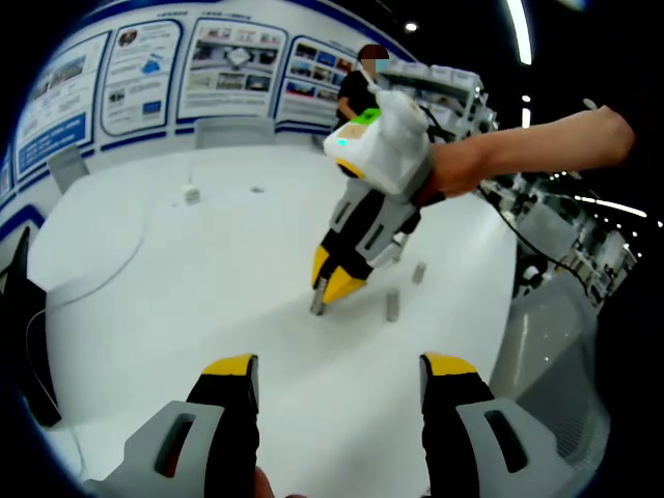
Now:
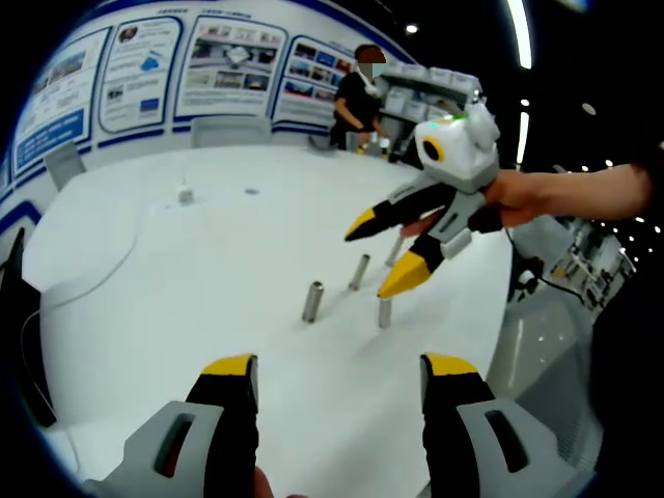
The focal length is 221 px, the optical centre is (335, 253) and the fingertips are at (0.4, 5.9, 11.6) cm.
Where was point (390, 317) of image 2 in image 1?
[396, 311]
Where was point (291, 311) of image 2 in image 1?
[294, 307]
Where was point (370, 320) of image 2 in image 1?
[376, 314]
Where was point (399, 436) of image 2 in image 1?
[403, 433]
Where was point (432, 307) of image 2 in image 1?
[437, 301]
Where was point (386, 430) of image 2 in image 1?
[389, 427]
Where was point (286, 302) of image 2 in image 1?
[291, 297]
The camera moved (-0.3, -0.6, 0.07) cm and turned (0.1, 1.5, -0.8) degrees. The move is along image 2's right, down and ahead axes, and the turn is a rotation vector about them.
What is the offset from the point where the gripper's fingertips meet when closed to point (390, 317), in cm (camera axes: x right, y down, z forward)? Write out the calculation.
Match in image 1: (396, 311)
Lens distortion: small
Without the rotation = (396, 311) rotated by (-0.1, -1.5, 0.8) degrees = (389, 312)
Parallax in y = 312 - 317 = -5 px, too small to triangulate
Depth by eye: about 28.7 cm
Right of the camera: about 7.6 cm
Down from the camera: about 8.7 cm
Offset = (right, down, depth) - fingertips = (7.6, 8.7, 28.7) - (0.4, 5.9, 11.6) = (7.2, 2.8, 17.1) cm
Between the fingers? no
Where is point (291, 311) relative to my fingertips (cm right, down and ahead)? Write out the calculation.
Match in image 1: (294, 307)
Lens distortion: small
Without the rotation = (294, 307) rotated by (-0.1, -1.5, 0.8) degrees = (287, 307)
Parallax in x = 287 - 291 = -4 px, too small to triangulate
Depth by eye: about 25.7 cm
Right of the camera: about -5.4 cm
Down from the camera: about 7.0 cm
Offset = (right, down, depth) - fingertips = (-5.4, 7.0, 25.7) - (0.4, 5.9, 11.6) = (-5.8, 1.1, 14.1) cm
Between the fingers? no
